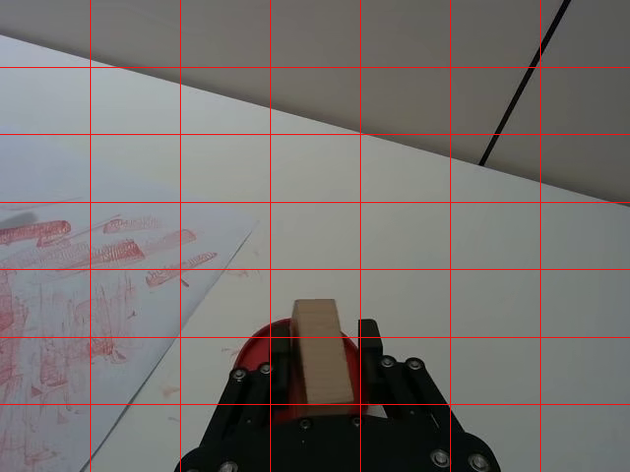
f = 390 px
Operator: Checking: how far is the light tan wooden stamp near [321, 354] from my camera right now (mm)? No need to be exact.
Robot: 148 millimeters
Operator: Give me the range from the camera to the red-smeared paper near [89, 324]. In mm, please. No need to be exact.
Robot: 194 millimeters
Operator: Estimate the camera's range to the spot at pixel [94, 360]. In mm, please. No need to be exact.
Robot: 182 millimeters
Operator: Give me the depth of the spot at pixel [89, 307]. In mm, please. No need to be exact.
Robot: 201 millimeters
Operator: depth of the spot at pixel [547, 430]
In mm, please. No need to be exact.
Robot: 190 millimeters
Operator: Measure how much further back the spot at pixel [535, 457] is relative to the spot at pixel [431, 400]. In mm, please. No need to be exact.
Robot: 52 millimeters
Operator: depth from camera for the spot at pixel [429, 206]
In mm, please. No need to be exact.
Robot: 302 millimeters
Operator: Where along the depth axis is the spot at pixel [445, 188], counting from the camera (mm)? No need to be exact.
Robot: 317 millimeters
